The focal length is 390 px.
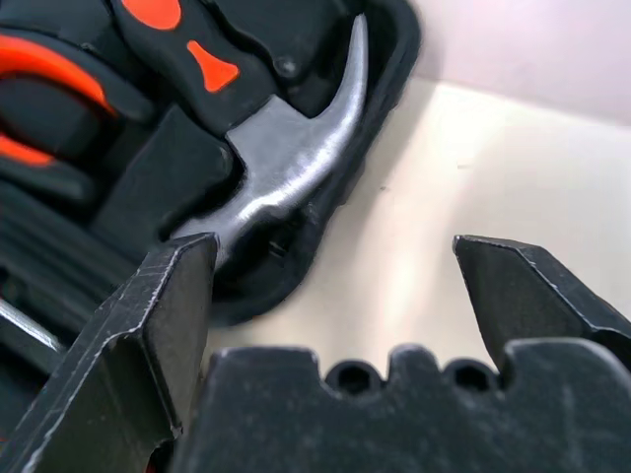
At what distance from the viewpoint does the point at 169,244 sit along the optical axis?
3.30 inches

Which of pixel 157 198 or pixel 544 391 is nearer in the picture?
pixel 544 391

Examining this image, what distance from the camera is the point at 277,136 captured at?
0.134m

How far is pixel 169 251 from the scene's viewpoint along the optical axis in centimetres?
7.8

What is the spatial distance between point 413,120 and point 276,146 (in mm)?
49

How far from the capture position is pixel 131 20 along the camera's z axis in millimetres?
145

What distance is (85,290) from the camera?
0.409 ft

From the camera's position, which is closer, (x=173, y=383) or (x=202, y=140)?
(x=173, y=383)

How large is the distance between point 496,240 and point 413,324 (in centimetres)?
4.3

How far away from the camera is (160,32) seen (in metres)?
0.144

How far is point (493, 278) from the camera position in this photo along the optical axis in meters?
0.086

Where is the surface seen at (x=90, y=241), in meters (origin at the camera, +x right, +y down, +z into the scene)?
(-0.073, 0.002, 0.128)

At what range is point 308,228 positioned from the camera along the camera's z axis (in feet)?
0.411

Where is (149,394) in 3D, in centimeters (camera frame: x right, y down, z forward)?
(-2.6, 2.6, 6.3)

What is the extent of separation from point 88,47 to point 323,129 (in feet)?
0.315

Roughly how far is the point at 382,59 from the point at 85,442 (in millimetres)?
141

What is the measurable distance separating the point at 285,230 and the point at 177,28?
8.8 centimetres

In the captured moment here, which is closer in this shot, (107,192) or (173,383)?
(173,383)

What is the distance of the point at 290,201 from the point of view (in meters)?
0.127

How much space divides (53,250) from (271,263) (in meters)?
0.073

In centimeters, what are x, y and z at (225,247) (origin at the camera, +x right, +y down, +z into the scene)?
(-2.7, 0.4, 12.4)
